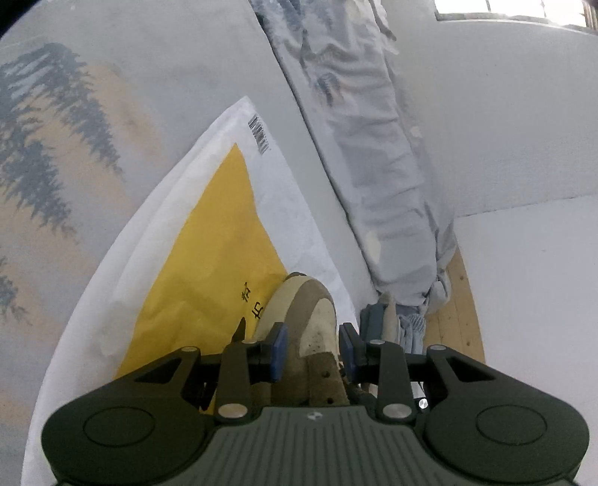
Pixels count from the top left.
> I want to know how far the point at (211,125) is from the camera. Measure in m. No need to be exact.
0.18
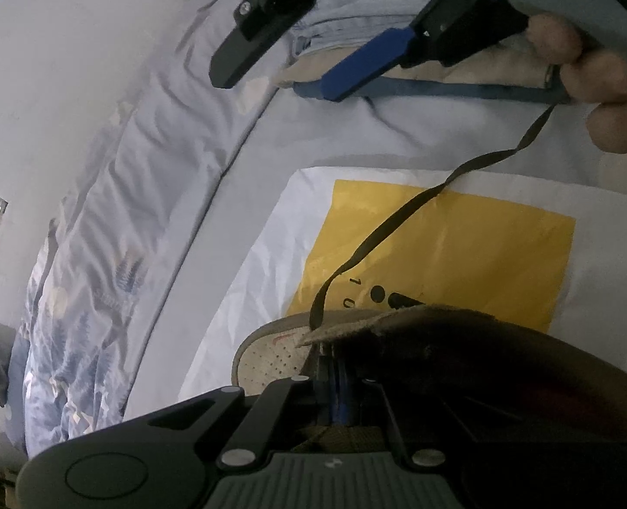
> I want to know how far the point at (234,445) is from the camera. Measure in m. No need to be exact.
0.06
